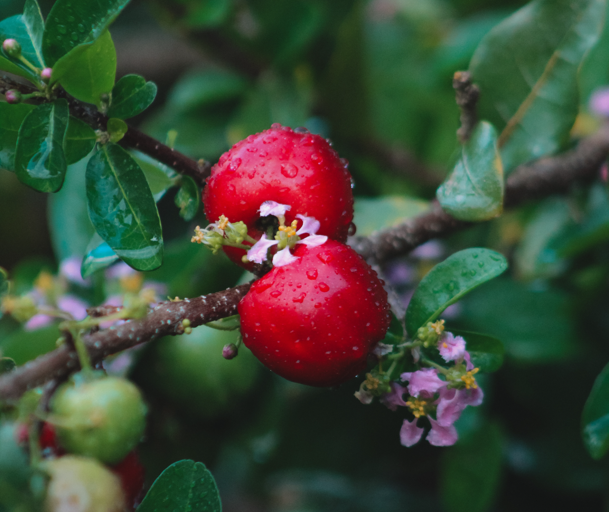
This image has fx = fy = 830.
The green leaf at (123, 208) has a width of 1 cm.
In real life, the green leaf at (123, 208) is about 2 cm long.
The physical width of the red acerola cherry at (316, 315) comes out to 2 cm.
